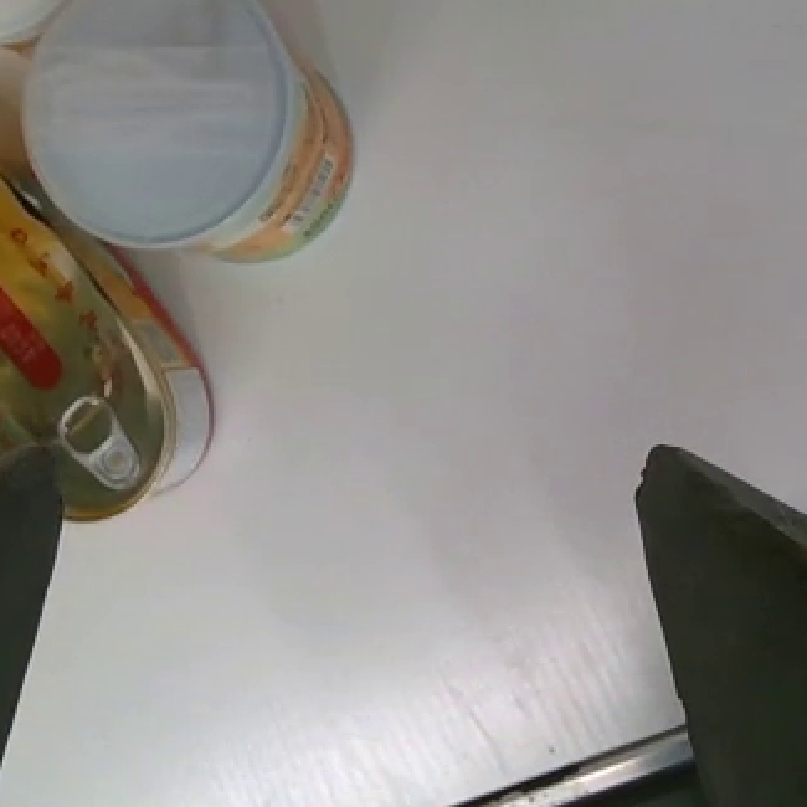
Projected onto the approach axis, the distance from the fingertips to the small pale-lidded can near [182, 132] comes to 12.0cm.
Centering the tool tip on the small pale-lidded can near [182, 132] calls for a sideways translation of 4.2cm to the left.
